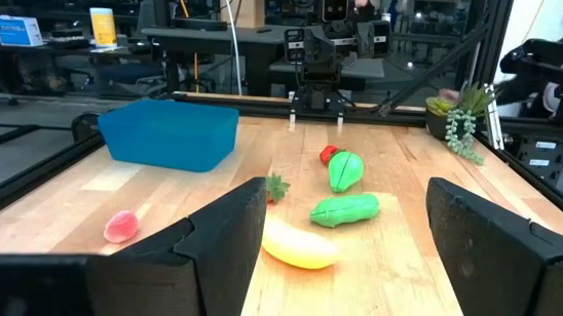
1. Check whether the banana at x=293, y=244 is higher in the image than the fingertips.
No.
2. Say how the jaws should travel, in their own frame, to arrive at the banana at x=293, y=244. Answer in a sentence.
Go 35 mm to the left, 155 mm down and 170 mm forward.
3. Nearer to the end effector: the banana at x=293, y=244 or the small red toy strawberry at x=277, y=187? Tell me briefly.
The nearer one: the banana.
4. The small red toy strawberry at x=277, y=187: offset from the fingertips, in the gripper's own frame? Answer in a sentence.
It's 63 mm to the left, 154 mm down and 283 mm forward in the gripper's frame.
